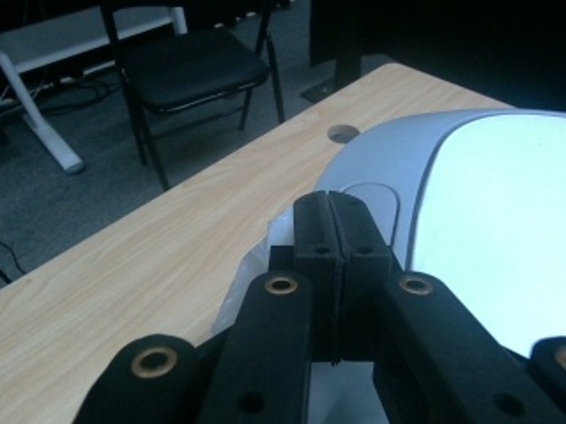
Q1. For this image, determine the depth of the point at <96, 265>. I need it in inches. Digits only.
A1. 16.7

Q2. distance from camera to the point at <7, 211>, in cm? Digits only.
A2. 135.8

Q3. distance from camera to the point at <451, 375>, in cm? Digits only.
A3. 5.3

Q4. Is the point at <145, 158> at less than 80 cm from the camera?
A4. Nope

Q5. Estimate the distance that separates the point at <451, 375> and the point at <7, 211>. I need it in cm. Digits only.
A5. 163.8

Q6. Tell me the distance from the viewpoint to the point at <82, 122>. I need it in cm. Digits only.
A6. 171.2

